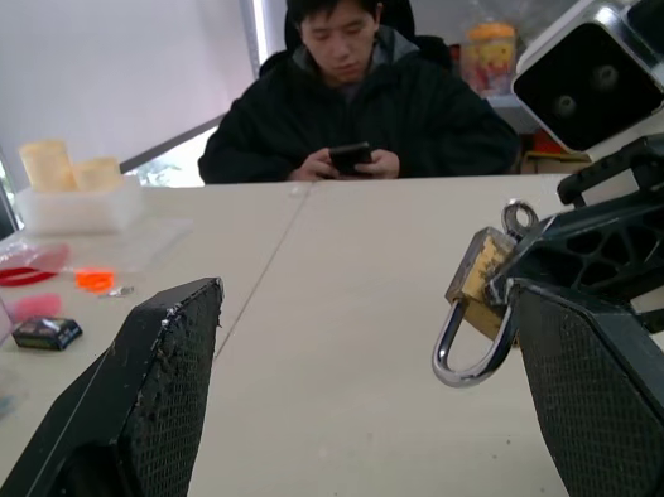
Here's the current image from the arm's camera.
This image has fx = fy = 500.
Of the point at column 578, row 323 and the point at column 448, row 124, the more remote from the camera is the point at column 448, row 124.
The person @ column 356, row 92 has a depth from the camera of 101 cm.
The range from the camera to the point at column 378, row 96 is 101 cm.
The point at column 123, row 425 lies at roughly 6 cm from the camera.
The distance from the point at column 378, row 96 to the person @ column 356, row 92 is 4 cm.
